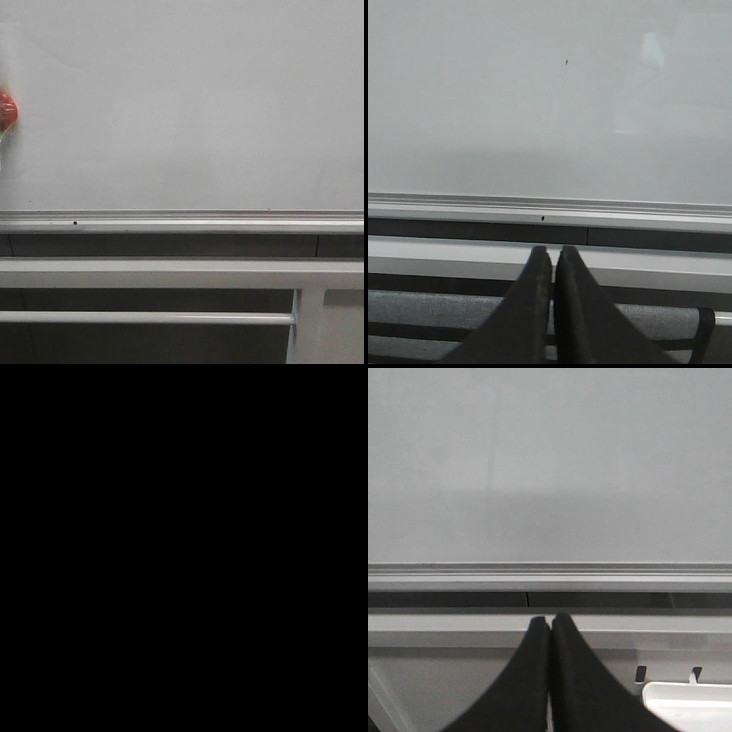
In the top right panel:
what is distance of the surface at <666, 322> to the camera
~0.308 meters

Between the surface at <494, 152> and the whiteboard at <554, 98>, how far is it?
~0.054 meters

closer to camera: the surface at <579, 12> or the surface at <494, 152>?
The surface at <579, 12>

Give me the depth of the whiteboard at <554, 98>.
~0.204 meters

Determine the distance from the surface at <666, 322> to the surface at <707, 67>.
~0.212 meters

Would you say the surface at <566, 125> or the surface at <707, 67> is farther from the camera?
The surface at <566, 125>

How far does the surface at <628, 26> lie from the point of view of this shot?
~0.177 meters

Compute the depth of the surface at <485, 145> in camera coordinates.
~0.230 meters

